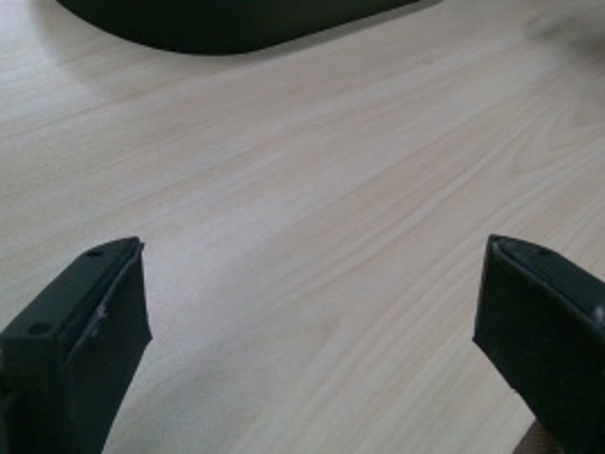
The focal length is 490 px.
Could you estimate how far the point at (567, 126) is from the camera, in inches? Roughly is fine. Roughly 12 inches
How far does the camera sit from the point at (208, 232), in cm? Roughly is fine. Roughly 17 centimeters
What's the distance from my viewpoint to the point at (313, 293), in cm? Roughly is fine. Roughly 17 centimeters
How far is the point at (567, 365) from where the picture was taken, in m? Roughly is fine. Roughly 0.08 meters
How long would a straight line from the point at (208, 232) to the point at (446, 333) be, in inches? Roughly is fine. Roughly 4 inches
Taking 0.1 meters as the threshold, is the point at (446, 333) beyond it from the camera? Yep
